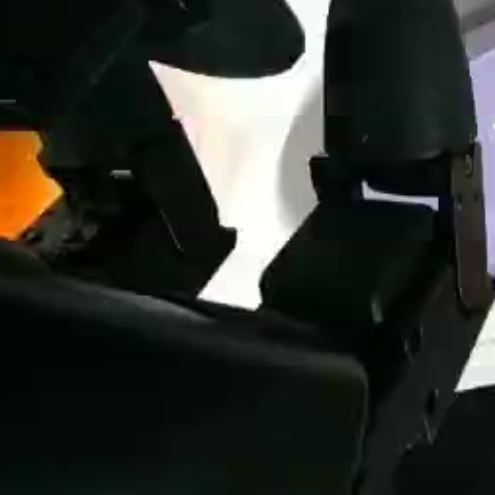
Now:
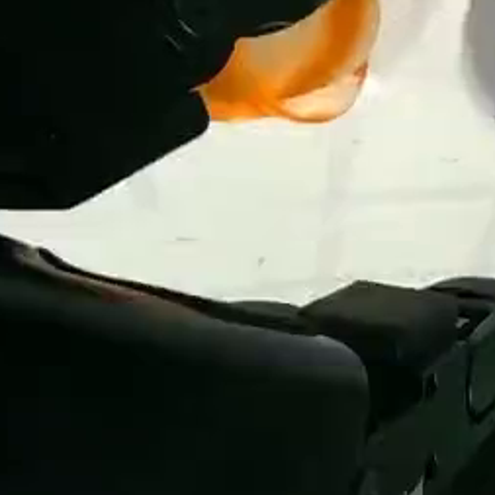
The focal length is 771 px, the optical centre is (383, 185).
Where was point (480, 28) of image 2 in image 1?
[298, 175]
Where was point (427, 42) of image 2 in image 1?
[247, 190]
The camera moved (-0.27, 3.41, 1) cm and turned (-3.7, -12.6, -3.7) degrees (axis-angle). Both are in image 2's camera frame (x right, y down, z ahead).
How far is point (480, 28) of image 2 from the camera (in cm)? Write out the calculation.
In image 1: (298, 175)
Lens distortion: small
Without the rotation = (298, 175) rotated by (3.7, 12.6, 3.7) degrees = (471, 125)
Parallax in y = 125 - 28 = 97 px
Pixels from centre = 125 - 185 = -60 px
Depth = (focal length * move down - pixels from centre * move ahead) / parallax = (771 * 3.41 - (-60) * 1) / 97 = (2629.11 - (-60)) / 97 = 2689.11 / 97 = 27.7 cm
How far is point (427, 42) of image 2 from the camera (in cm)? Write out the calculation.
In image 1: (247, 190)
Lens distortion: small
Without the rotation = (247, 190) rotated by (3.7, 12.6, 3.7) degrees = (419, 137)
Parallax in y = 137 - 42 = 95 px
Pixels from centre = 137 - 185 = -48 px
Depth = (focal length * move down - pixels from centre * move ahead) / parallax = (771 * 3.41 - (-48) * 1) / 95 = (2629.11 - (-48)) / 95 = 2677.11 / 95 = 28.2 cm
